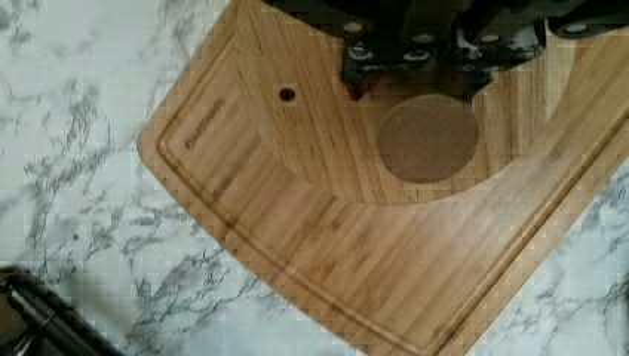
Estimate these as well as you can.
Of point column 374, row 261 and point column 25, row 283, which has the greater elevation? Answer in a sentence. Point column 25, row 283 is higher.
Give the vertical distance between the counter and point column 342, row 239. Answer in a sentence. It's 1.5cm up.
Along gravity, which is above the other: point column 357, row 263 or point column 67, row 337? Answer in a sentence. Point column 67, row 337 is higher.
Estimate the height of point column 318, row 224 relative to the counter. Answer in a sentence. It's 1.5cm up.
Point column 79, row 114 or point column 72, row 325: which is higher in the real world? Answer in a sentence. Point column 72, row 325 is higher.
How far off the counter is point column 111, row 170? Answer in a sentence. It's 0.0cm up.
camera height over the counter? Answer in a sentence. It's 34.5cm up.
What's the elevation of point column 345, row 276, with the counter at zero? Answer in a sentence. Its height is 1.5cm.
